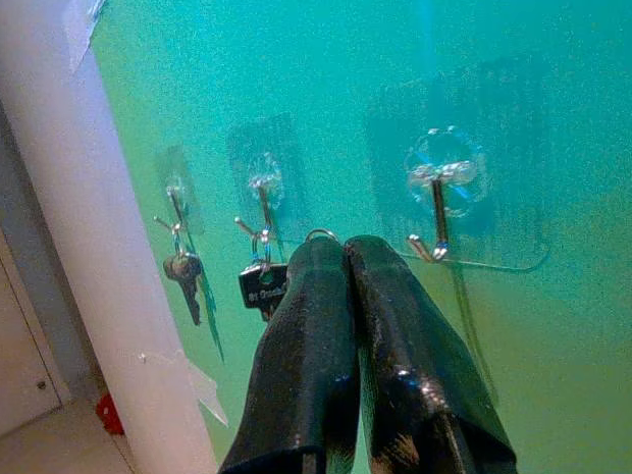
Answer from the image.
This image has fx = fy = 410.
Question: Find a dark key. Give the pixel, then the depth in centimetres. If something is missing from the image, reply "n/a".
Answer: (261, 285), 19 cm

Question: Is the spot at (501, 294) less than 30 cm away from where the picture was taken? Answer yes or no.
Answer: yes

Question: How far away from the viewer does the spot at (377, 199) sit? Round it.
Answer: 14 cm

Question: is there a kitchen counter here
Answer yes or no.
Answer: no

